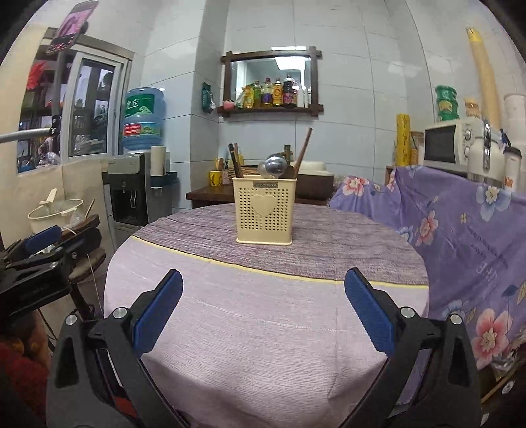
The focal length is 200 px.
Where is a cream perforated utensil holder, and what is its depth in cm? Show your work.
Pixel: (263, 201)
Edge pixels: (236, 208), (292, 211)
Size in pixels = sqrt((292 - 236)**2 + (211 - 208)**2) = 56 px
Real size ~ 13.0 cm
Distance from the camera = focal length * real size / size in pixels = 200 * 13.0 / 56 = 46.4 cm
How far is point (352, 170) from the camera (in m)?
1.355
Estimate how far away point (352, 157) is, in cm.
133.0
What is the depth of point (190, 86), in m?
1.032
